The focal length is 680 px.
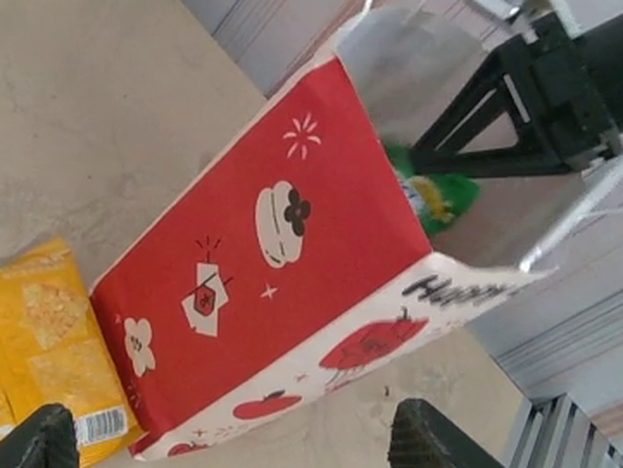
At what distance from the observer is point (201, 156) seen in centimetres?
63.1

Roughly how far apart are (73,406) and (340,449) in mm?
232

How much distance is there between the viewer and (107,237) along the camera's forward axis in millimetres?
506

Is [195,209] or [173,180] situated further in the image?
[173,180]

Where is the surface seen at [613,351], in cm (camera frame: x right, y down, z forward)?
(31.8, 12.4, 76.7)

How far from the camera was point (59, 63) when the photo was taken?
1.890 feet

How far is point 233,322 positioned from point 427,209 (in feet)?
0.532

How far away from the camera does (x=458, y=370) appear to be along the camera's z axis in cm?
70.1

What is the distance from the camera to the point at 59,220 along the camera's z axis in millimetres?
484

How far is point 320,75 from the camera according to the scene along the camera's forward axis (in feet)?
1.016

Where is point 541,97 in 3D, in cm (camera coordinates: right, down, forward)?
(11.3, -6.9, 34.9)

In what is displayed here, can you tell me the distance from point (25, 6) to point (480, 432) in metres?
0.586

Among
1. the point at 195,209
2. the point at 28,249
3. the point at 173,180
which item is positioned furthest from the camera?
the point at 173,180

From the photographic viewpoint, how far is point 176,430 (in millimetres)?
396

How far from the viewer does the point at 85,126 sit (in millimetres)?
553

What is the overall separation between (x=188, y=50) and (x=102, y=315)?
378mm

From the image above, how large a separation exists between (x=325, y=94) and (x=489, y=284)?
10.9 centimetres

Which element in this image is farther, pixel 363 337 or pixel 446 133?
pixel 446 133

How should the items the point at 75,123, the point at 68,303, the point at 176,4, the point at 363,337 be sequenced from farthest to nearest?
1. the point at 176,4
2. the point at 75,123
3. the point at 68,303
4. the point at 363,337

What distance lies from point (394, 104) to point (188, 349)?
20.6cm

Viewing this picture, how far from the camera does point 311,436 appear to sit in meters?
0.529

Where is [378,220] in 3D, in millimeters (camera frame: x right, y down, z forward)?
(26, -6, 278)
